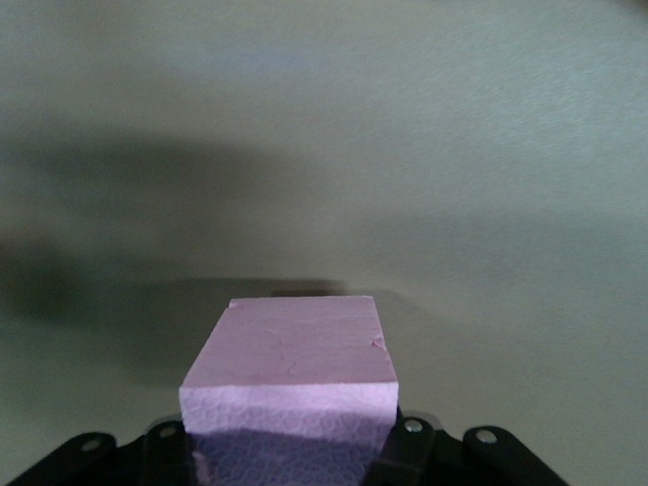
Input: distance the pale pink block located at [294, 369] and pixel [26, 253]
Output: 17 cm
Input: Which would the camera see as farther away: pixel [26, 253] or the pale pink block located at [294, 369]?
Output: Probably pixel [26, 253].
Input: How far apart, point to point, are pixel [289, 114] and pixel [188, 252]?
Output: ~8 cm
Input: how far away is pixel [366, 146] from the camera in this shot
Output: The camera is 18 cm from pixel [366, 146].
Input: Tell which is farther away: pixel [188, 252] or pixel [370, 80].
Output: Pixel [188, 252] is the more distant one.
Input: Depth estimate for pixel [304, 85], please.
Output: Maybe 17 cm.
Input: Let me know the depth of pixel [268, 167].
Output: Depth: 18 cm.
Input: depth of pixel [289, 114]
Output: Roughly 17 cm from the viewpoint.
